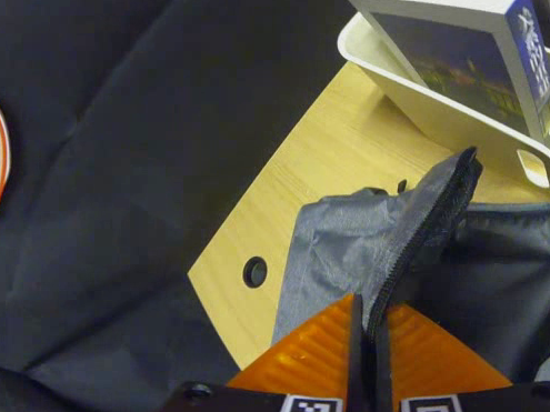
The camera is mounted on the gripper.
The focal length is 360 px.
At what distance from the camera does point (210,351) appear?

0.690m

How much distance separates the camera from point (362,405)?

0.075m

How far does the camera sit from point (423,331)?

0.107m

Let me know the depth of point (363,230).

0.416m

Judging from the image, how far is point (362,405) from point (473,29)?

0.236m

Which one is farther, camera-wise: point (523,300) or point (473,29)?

point (523,300)

